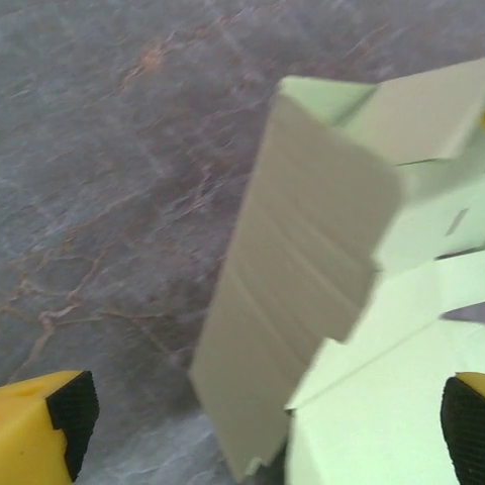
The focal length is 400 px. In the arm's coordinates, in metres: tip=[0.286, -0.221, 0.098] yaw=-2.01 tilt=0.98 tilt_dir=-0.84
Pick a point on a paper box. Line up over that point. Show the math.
Paper box: at (385, 201)
Where the gripper would land: (166, 403)
Offset right in the image ~ -0.001 m
Offset up in the image ~ 0.030 m
Image right, in the arm's axes = (cos(yaw), sin(yaw)) = (cos(-2.01), sin(-2.01)) = (-0.425, -0.905)
Image up, in the arm's axes = (-sin(yaw), cos(yaw)) = (0.905, -0.425)
Move = offset right * image right + offset up * image up = -0.001 * (-0.425, -0.905) + 0.030 * (0.905, -0.425) = (0.028, -0.012) m
Target = tip + move = (0.286, -0.221) + (0.028, -0.012) = (0.314, -0.233) m
Length of the move = sqrt(0.028**2 + (-0.012)**2) = 0.030 m
Lined up before the move (within 0.02 m)? 0.030 >= 0.02, so no
